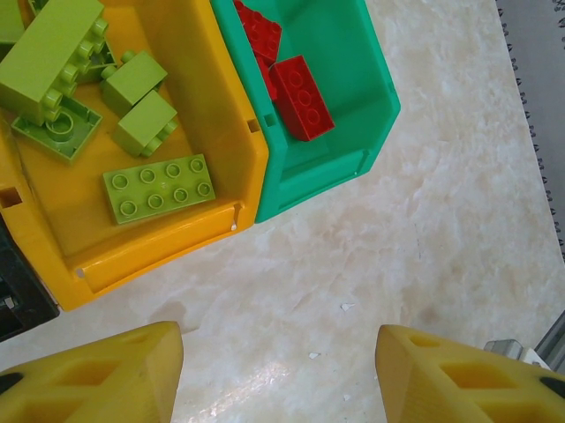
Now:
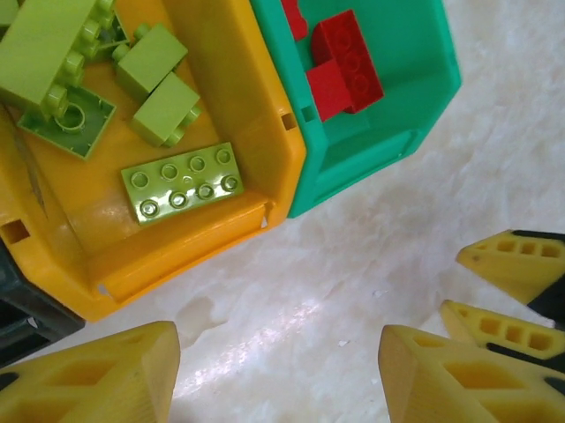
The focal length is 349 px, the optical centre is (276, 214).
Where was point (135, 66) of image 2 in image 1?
[121, 83]
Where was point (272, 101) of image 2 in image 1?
[238, 108]
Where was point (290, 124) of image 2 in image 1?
[254, 128]
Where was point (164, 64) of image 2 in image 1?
[146, 83]
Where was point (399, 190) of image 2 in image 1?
[359, 210]
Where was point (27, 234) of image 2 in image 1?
[20, 201]
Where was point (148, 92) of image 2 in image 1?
[132, 104]
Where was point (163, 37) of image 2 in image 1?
[146, 61]
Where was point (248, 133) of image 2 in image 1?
[219, 142]
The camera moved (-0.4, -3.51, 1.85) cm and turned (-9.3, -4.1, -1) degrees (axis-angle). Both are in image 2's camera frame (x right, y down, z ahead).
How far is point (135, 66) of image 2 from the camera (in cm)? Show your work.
Match in image 1: (121, 83)
Lens distortion: small
Corrected for the turn = (121, 83) rotated by (9.3, 4.1, 1) degrees = (142, 16)
Disparity in y = 16 − 66 = -50 px
Pixels from centre = 16 − 214 = -198 px
Depth = (focal length × move down − pixels from centre × move ahead) / disparity = (349 × (-3.51) − (-198) × 1.85) / (-50) = (-1224.99 − (-366.3)) / (-50) = -858.69 / (-50) = 17.2 cm
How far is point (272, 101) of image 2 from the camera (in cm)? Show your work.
Match in image 1: (238, 108)
Lens distortion: small
Corrected for the turn = (238, 108) rotated by (9.3, 4.1, 1) degrees = (264, 43)
Disparity in y = 43 − 101 = -58 px
Pixels from centre = 43 − 214 = -171 px
Depth = (focal length × move down − pixels from centre × move ahead) / disparity = (349 × (-3.51) − (-171) × 1.85) / (-58) = (-1224.99 − (-316.35)) / (-58) = -908.64 / (-58) = 15.7 cm
